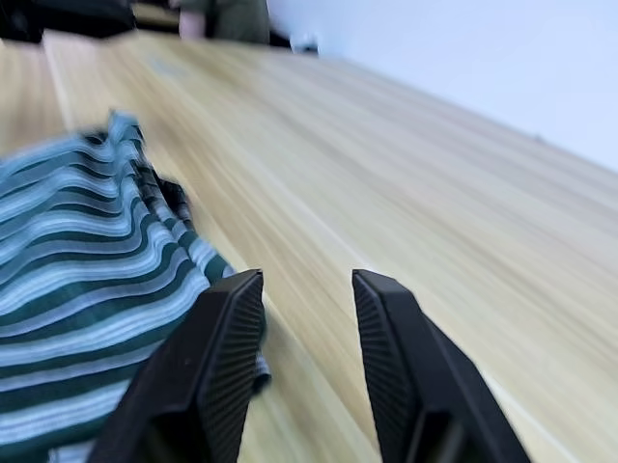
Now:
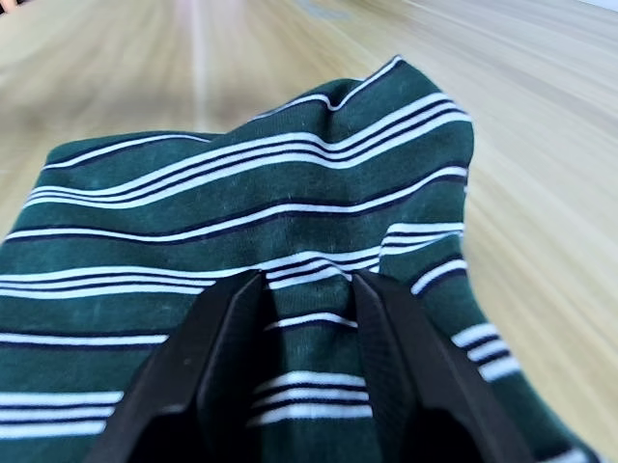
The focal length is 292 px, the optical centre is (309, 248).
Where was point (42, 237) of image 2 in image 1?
out of view
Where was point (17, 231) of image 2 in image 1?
out of view
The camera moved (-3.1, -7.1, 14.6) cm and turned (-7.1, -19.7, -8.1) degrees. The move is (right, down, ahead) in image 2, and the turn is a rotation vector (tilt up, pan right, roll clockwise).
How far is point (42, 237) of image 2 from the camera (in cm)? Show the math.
Same point in image 1: out of view, so can't triangulate
Estimated depth: about 10.6 cm
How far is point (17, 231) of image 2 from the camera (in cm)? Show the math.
Same point in image 1: out of view, so can't triangulate
Estimated depth: about 10.8 cm
